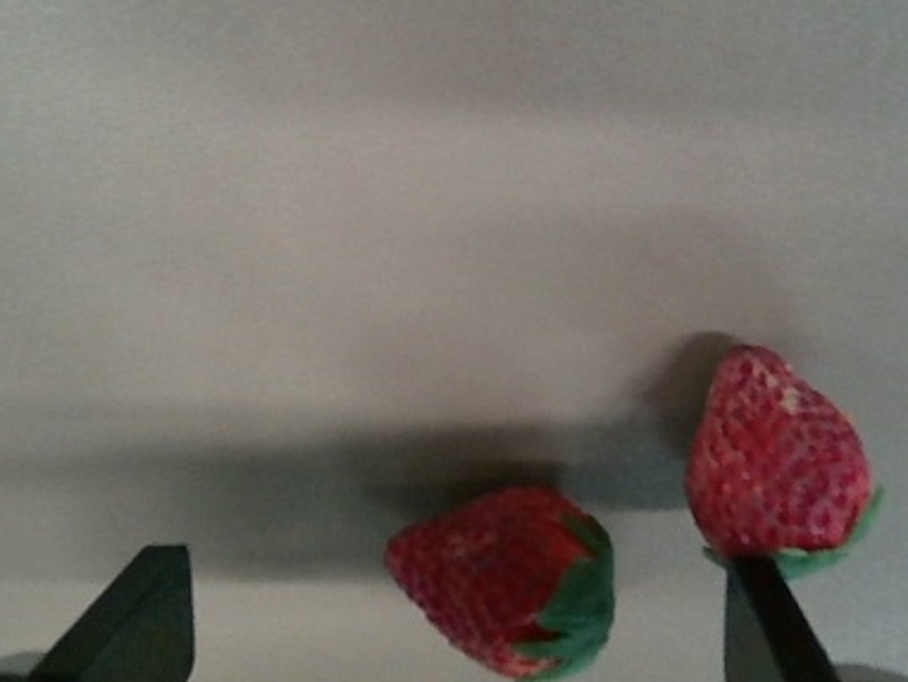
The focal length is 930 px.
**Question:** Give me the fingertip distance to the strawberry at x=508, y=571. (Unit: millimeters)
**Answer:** About 19 millimeters.

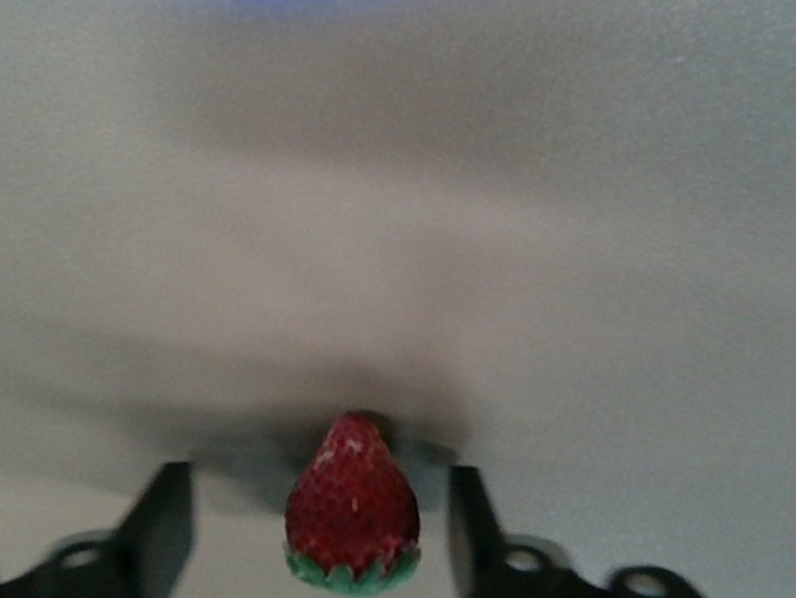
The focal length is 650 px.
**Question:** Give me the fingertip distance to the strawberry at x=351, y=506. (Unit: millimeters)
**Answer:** About 33 millimeters.

